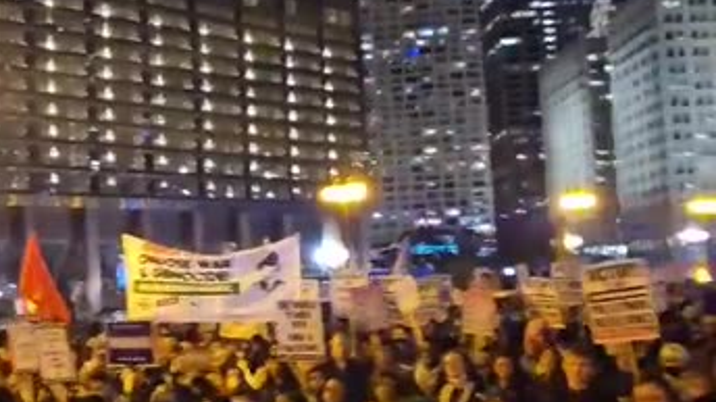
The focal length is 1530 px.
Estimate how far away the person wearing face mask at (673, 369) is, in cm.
1007.0
